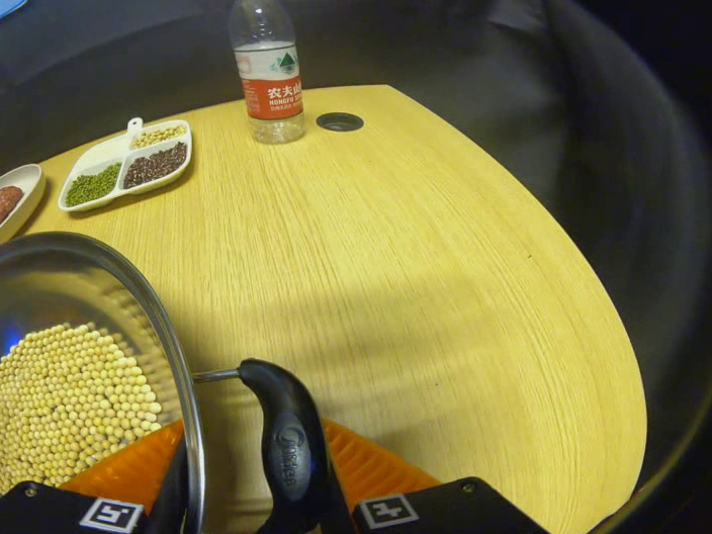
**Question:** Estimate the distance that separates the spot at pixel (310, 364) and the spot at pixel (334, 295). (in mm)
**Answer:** Approximately 47 mm.

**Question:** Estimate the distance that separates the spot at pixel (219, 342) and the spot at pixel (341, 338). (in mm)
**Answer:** Approximately 65 mm.

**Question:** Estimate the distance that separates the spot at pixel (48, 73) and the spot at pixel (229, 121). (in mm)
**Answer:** Approximately 285 mm.

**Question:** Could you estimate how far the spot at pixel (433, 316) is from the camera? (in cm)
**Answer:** About 18 cm from the camera.

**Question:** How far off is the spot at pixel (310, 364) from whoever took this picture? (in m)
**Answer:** Close to 0.15 m.

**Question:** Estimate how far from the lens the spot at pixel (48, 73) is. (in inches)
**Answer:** About 8 in.

